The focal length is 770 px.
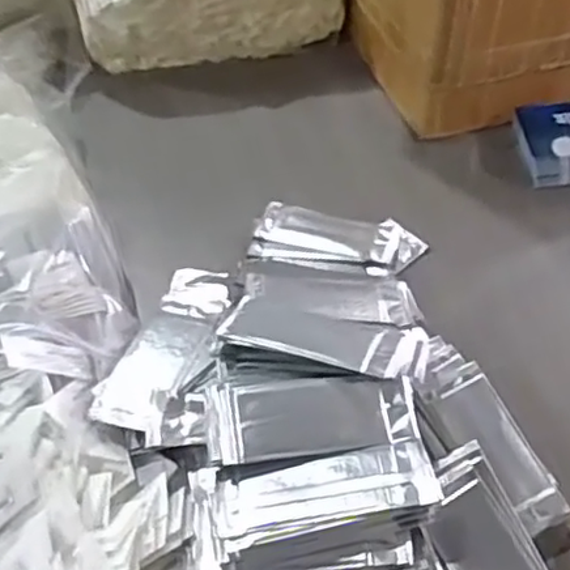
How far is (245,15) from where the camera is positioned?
80.4cm

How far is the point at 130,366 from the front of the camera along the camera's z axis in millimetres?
529

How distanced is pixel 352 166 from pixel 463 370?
274 millimetres

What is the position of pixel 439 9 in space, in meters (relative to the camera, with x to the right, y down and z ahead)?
(0.131, -0.230, 0.640)

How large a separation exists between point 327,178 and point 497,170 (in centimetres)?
16.4

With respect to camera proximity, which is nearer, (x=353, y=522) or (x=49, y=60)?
(x=353, y=522)

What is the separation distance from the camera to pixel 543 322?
0.591 metres

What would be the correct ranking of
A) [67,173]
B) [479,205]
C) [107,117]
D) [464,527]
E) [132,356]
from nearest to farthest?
[464,527]
[132,356]
[67,173]
[479,205]
[107,117]

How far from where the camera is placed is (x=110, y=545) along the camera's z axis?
0.434 metres

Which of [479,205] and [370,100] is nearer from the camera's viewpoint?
[479,205]

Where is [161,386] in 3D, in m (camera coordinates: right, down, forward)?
(-0.080, 0.067, 0.516)

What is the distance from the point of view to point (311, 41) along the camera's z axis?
0.838 meters

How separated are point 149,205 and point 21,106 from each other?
12.8cm

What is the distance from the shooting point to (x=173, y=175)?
72.7 cm

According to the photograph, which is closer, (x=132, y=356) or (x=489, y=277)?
(x=132, y=356)

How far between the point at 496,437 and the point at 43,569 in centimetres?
28.7

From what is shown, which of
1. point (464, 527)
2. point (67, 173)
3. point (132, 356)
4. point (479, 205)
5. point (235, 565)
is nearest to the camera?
point (235, 565)

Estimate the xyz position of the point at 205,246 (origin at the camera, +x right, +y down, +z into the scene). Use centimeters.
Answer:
(-6.6, -3.3, 67.3)

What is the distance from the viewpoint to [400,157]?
737 mm

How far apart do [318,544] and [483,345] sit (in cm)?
22.6

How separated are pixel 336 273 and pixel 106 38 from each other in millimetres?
352

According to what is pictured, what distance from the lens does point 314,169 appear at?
2.399ft

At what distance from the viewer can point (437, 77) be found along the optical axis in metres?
0.685
